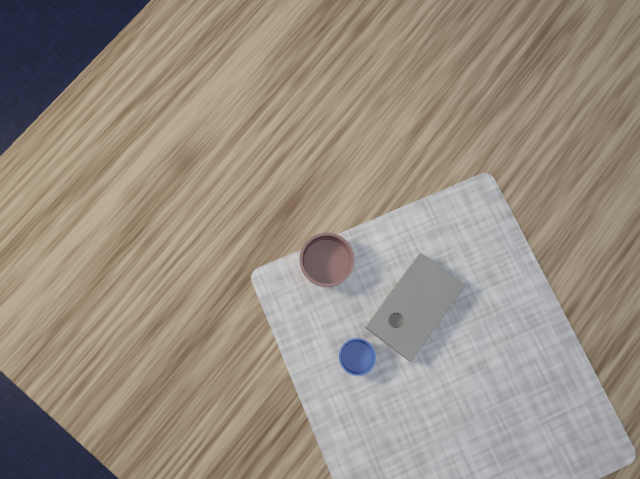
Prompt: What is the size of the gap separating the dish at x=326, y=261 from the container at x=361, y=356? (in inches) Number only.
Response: 2.2

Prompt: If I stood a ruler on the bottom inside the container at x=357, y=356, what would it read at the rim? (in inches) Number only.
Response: 0.5

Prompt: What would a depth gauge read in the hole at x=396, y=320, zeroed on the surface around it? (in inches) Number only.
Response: 0.3

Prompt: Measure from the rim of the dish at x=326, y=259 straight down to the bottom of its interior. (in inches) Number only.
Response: 0.7

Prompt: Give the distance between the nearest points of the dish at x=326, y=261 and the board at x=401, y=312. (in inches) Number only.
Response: 1.8

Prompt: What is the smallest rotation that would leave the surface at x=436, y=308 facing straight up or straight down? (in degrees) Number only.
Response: 0

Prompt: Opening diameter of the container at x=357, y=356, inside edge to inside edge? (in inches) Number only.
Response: 1.3

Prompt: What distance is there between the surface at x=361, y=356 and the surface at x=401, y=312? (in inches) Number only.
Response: 2.4

